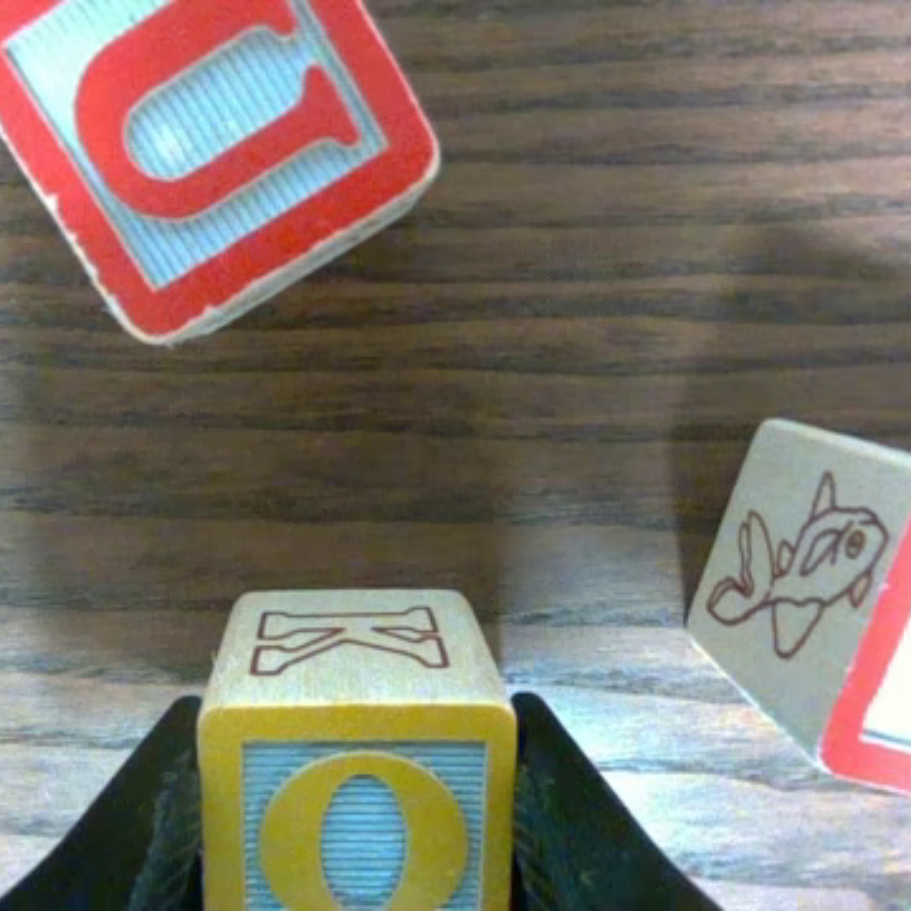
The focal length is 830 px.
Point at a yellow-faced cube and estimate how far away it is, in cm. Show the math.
Position in the image: (358, 730)
Endpoints: (201, 750), (514, 750)
Size in pixels = 514 - 201 = 313 px
Actual size ≈ 2.9 cm
Distance = focal length * actual size / size in pixels = 830 * 2.9 / 313 = 7.7 cm
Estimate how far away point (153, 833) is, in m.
0.07
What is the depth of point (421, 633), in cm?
8.9
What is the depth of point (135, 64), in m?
0.06
